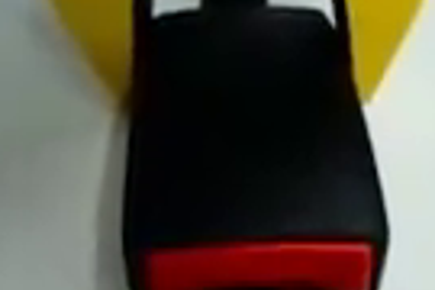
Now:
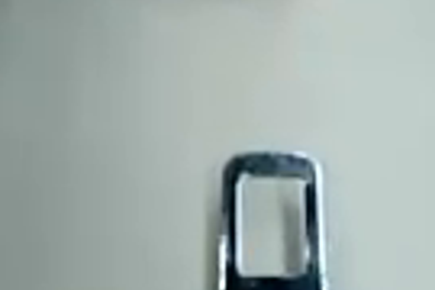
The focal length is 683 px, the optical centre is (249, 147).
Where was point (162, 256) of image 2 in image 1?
out of view
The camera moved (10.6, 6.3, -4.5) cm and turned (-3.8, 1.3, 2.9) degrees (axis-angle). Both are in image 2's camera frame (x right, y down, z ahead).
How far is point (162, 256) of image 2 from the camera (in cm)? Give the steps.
Same point in image 1: out of view, so can't triangulate
Depth by eye ~ 15.4 cm
